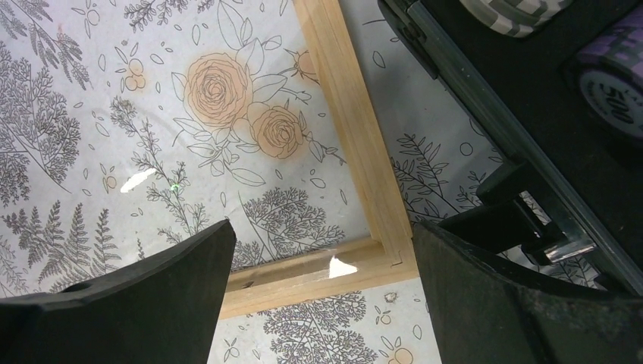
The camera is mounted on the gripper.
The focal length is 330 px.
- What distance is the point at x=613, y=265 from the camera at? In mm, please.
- 105 mm
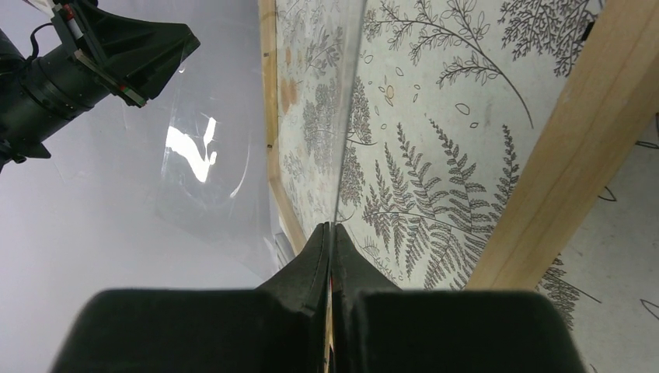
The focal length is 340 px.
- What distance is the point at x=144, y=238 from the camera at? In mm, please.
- 570 mm
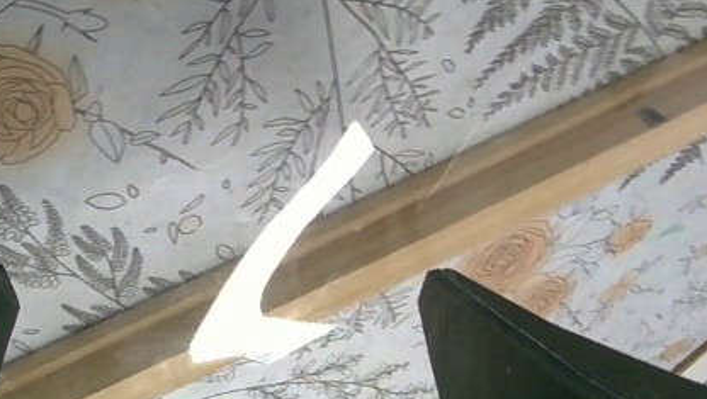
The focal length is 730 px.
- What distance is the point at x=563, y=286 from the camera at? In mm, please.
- 289 mm
